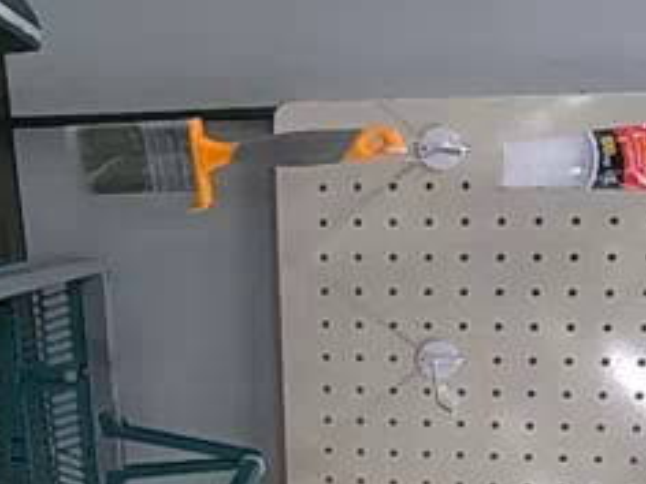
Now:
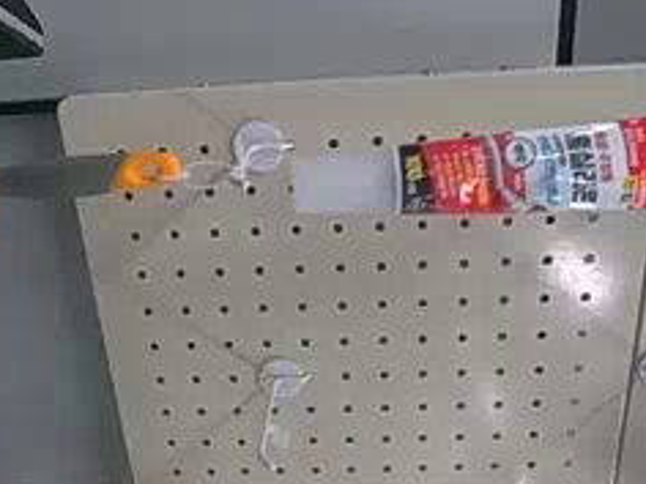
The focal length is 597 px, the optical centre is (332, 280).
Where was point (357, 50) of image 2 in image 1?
[521, 78]
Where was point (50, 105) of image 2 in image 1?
[268, 112]
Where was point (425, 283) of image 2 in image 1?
[576, 274]
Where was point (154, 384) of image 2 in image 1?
[320, 361]
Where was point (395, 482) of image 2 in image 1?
[535, 472]
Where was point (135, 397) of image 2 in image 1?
[301, 373]
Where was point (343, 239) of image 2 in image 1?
[505, 231]
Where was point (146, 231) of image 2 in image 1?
[333, 218]
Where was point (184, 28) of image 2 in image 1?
[379, 57]
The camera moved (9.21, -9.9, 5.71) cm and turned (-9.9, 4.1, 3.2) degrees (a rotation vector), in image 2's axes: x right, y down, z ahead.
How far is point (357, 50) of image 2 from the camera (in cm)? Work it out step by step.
Same point in image 1: (521, 78)
Lens distortion: small
Without the rotation = (521, 78) rotated by (9.9, -4.1, -3.2) degrees = (473, -50)
Parallax in x = 473 - 357 = 116 px
Pixels from centre = 473 - 332 = 141 px
Depth = (focal length × move right - pixels from centre × move ahead) / parallax = (597 × 9.21 - 141 × 5.71) / 116 = (5498.37 - 805.11) / 116 = 4693.26 / 116 = 40.5 cm
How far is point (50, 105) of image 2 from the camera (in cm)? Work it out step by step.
Same point in image 1: (268, 112)
Lens distortion: small
Without the rotation = (268, 112) rotated by (9.9, -4.1, -3.2) degrees = (205, -3)
Parallax in x = 205 - 50 = 155 px
Pixels from centre = 205 - 332 = -127 px
Depth = (focal length × move right - pixels from centre × move ahead) / parallax = (597 × 9.21 - (-127) × 5.71) / 155 = (5498.37 - (-725.17)) / 155 = 6223.54 / 155 = 40.2 cm
